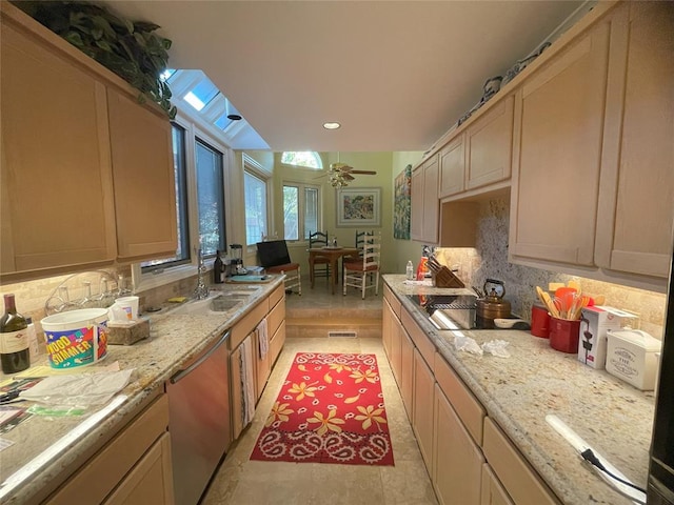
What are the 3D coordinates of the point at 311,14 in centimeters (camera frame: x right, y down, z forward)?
(-11, -103, 120)

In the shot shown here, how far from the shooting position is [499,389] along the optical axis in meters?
0.92

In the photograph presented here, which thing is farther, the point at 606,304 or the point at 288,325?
the point at 288,325

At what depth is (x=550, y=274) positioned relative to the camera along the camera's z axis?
4.89 ft

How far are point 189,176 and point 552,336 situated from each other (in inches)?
111

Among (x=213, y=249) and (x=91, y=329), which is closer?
(x=91, y=329)

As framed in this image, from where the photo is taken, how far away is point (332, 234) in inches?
255

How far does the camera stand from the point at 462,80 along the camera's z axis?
5.72ft

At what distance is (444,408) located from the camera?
4.18 feet

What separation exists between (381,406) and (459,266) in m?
1.47

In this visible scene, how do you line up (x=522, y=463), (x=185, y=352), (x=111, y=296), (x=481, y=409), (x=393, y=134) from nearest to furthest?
(x=522, y=463) < (x=481, y=409) < (x=185, y=352) < (x=111, y=296) < (x=393, y=134)

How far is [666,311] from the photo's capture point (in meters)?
0.50

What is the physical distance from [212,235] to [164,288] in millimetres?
1142

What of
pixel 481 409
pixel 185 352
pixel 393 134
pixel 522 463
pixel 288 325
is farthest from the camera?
pixel 288 325

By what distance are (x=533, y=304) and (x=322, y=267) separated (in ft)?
16.0

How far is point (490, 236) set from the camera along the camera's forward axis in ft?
6.91

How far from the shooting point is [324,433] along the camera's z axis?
76.5 inches

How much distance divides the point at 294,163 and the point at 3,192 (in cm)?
519

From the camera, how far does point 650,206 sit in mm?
694

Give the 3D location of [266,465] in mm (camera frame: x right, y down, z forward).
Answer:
(-426, 1296, 1682)

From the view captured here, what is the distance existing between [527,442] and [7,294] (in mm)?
1774

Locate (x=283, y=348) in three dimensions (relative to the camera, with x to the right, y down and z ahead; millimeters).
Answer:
(-647, 1173, 3369)

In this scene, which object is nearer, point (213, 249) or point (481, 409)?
point (481, 409)
